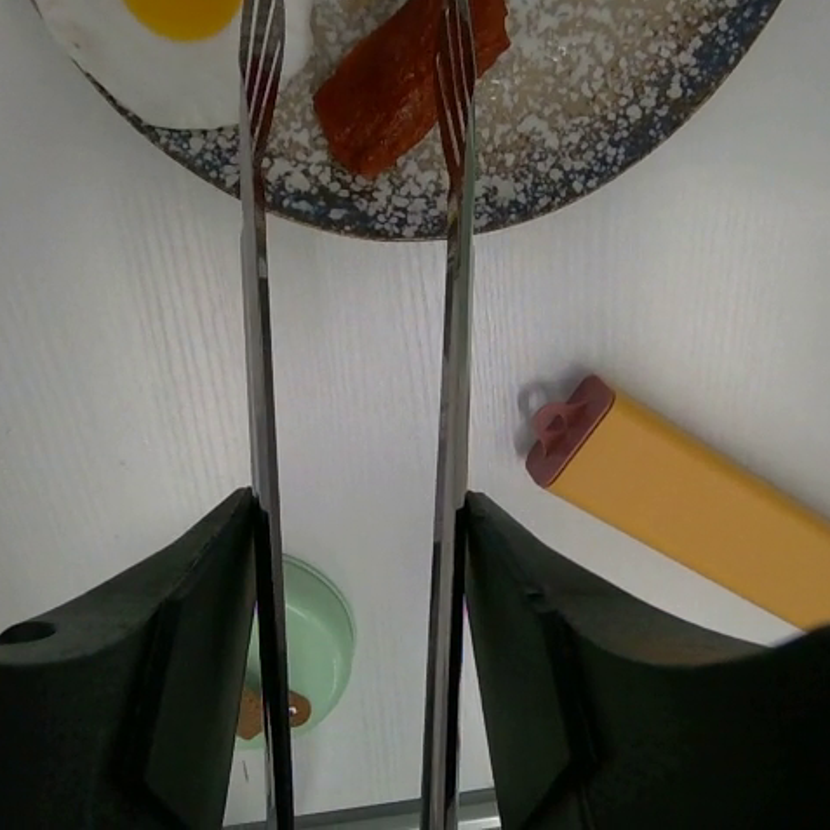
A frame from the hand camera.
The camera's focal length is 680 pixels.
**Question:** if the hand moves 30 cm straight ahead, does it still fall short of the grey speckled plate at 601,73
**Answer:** No.

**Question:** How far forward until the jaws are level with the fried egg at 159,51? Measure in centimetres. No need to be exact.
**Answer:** 14

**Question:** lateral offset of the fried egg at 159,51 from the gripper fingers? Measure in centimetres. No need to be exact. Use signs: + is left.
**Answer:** 7

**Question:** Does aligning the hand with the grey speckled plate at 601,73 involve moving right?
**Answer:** Yes.

